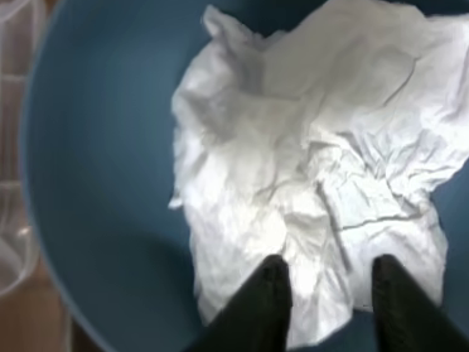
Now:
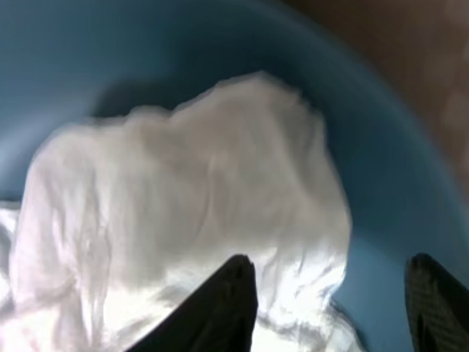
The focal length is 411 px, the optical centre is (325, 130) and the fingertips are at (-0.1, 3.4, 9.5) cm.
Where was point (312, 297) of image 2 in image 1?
[424, 180]
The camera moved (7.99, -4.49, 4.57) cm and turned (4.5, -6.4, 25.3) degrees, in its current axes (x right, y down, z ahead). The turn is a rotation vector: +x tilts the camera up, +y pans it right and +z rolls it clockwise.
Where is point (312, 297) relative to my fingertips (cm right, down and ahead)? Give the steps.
Match in image 1: (424, 180)
Lens distortion: small
Without the rotation = (424, 180) rotated by (-4.5, 6.4, -25.3) degrees = (494, 155)
Shift in x = 494 - 312 = 182 px
Pixels from centre = 494 - 325 = 169 px
Depth = (focal length * move right - pixels from centre * move ahead) / shift = (411 * 7.99 - 169 * 4.57) / 182 = (3283.89 - 772.33) / 182 = 2511.56 / 182 = 13.8 cm
Right of the camera = (x - centre x) * depth / focal length = (312 - 325) * 13.8 / 411 = -0.4 cm
Down from the camera = (y - centre y) * depth / focal length = (297 - 130) * 13.8 / 411 = 5.6 cm
Offset = (right, down, depth) - fingertips = (-0.4, 5.6, 13.8) - (-0.1, 3.4, 9.5) = (-0.3, 2.2, 4.3) cm
Between the fingers? no
